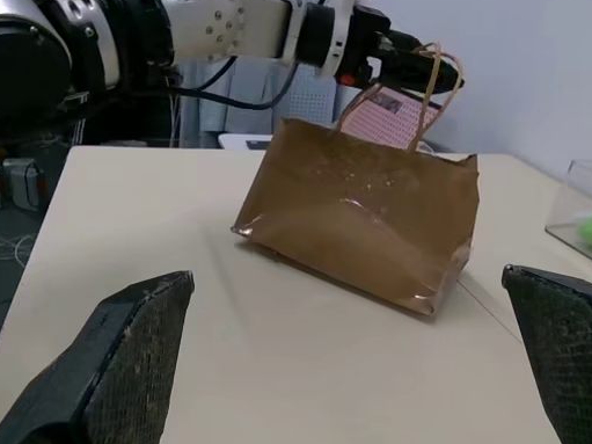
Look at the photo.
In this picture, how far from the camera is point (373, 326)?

35.9 centimetres

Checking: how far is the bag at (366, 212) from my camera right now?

39.2 centimetres

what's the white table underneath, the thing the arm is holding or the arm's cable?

the thing the arm is holding

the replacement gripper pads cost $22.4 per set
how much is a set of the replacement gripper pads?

a set costs $22.4.

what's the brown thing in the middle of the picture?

a paper bag with handles

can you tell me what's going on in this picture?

a robot arm is holding a brown paper bag by its handles over a pale table, with two dark gripper fingers at the bottom corners.

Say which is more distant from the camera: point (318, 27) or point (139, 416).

point (318, 27)

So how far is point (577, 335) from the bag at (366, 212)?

31.9 centimetres

